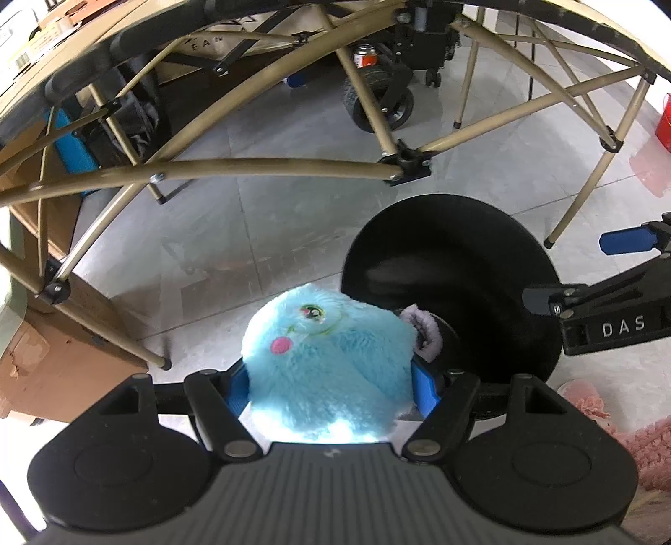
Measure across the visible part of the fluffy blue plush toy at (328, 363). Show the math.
Real size: about 6.9 cm
Endpoints: (243, 360), (410, 367)
Size in the image = sqrt((410 - 243)^2 + (367 - 360)^2) = 167 px
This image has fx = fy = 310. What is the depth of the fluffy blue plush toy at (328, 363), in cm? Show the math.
Depth = focal length * real size / size in the image = 310 * 6.9 / 167 = 12.8 cm
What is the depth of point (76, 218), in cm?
71.0
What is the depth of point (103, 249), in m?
0.644
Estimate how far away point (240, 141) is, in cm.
78.0
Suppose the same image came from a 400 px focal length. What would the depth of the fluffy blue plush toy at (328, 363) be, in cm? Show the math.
Depth = focal length * real size / size in the image = 400 * 6.9 / 167 = 16.5 cm
